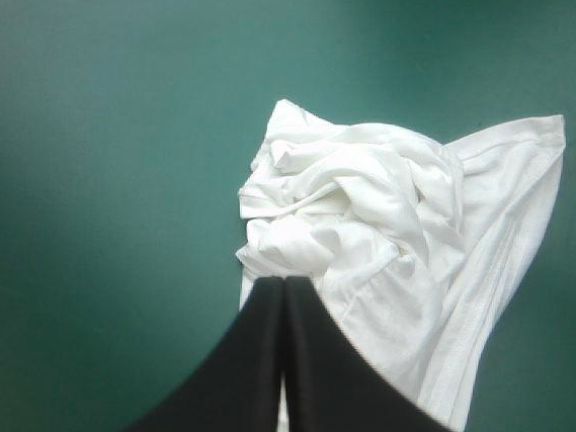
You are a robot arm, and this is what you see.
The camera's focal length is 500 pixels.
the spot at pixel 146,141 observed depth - 448 mm
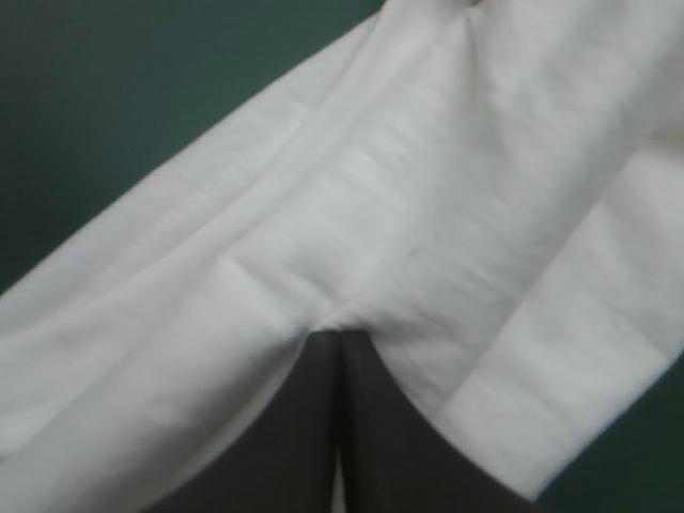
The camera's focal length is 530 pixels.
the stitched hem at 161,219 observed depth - 119 mm
